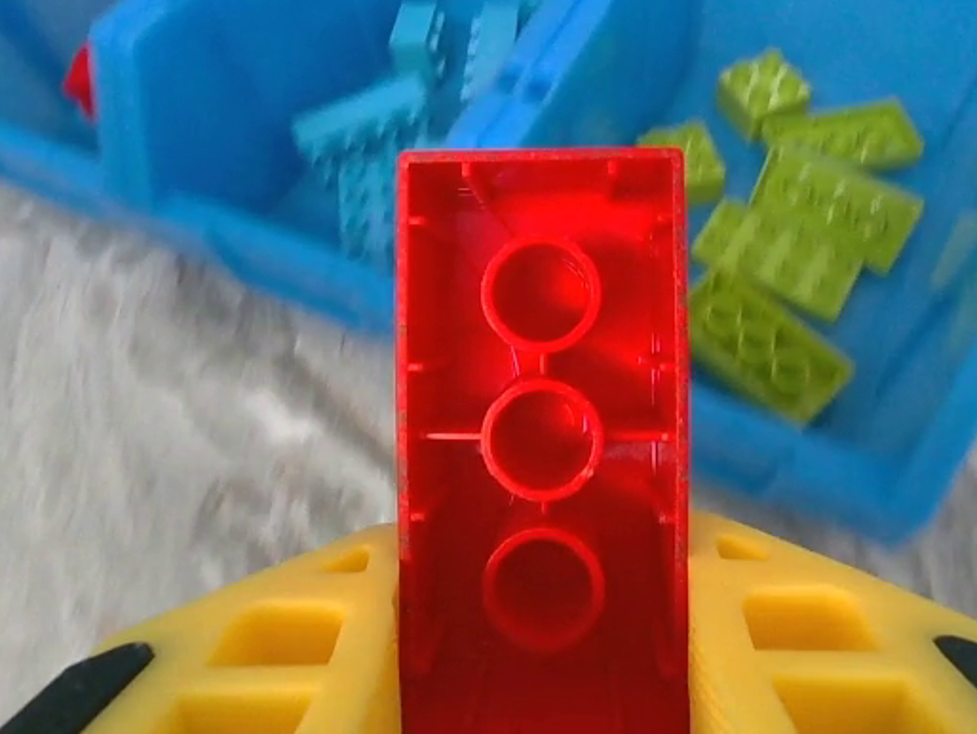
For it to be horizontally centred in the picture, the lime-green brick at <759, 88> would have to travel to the left.
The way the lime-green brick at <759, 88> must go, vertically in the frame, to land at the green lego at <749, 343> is down.
